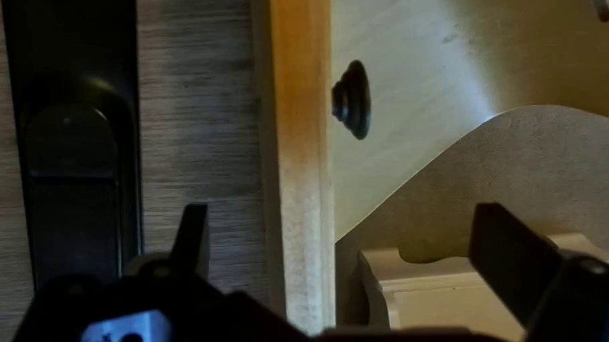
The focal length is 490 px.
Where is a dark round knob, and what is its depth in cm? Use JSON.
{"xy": [352, 100], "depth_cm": 17.8}
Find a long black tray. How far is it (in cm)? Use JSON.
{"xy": [76, 13], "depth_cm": 18.2}
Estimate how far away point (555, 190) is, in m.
0.97
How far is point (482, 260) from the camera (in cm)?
15.2
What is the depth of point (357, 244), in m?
0.96
